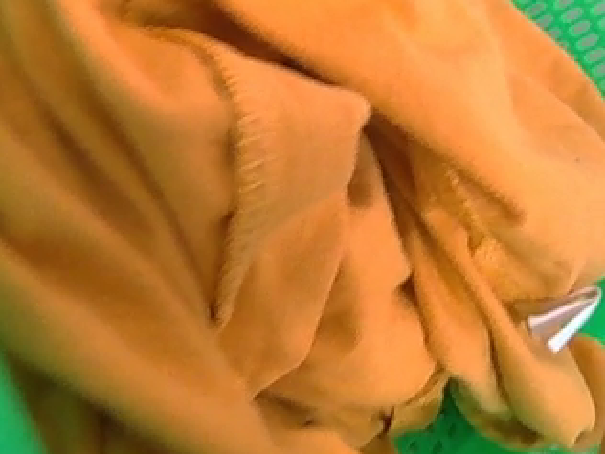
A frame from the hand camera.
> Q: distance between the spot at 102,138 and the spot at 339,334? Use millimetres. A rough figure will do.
around 67 millimeters
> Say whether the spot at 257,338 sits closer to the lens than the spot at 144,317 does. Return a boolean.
false
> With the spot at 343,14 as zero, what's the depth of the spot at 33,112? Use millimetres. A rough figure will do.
around -29 millimeters
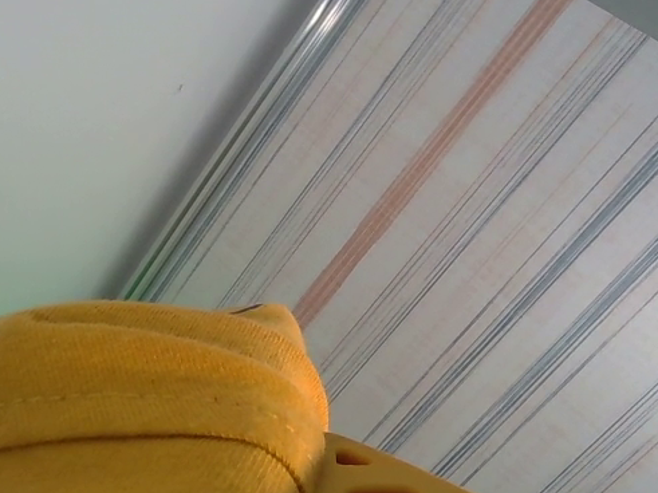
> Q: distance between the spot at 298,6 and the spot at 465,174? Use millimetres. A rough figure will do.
around 373 millimeters
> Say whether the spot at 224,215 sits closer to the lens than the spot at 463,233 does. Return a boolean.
false
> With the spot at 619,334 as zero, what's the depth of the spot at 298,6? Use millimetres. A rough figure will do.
around 151 millimeters
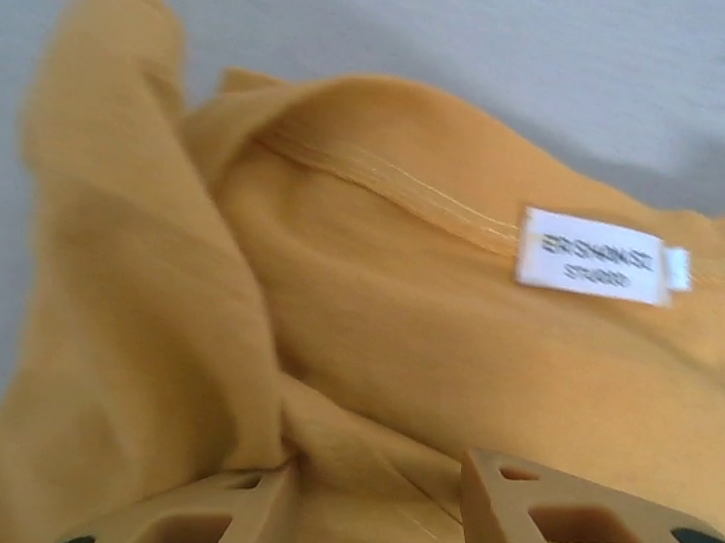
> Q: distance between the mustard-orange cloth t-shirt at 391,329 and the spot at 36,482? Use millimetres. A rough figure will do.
around 74 millimeters
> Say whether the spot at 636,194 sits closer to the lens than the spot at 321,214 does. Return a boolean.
false
